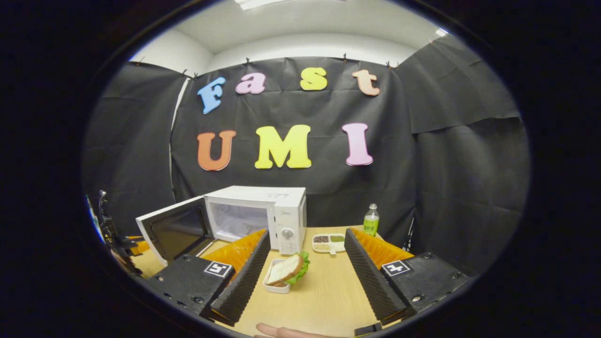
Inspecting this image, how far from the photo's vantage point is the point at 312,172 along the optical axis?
0.91 m

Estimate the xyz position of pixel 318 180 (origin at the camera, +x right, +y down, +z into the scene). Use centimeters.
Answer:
(9.8, 5.9, 90.0)

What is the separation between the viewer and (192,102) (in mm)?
809

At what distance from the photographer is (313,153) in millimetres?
914

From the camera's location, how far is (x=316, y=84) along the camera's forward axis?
89.2 cm

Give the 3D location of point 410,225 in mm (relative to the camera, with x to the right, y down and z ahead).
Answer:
(766, 431, 791)

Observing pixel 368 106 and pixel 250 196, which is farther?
pixel 368 106

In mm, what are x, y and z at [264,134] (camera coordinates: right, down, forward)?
(-246, -276, 936)

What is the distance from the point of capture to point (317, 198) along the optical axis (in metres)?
0.89

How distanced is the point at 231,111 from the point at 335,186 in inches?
35.89

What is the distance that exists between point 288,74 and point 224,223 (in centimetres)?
117.9

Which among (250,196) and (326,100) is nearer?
(250,196)

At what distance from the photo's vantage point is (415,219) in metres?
0.76

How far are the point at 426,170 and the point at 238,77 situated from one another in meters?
1.52

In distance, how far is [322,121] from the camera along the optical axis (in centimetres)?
90.9

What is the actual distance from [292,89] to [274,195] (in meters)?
0.82

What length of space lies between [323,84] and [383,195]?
94.7cm

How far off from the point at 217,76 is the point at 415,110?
5.007ft

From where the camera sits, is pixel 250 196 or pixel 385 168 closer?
pixel 250 196

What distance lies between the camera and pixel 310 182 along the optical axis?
90.8 cm

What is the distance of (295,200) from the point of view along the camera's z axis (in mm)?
542
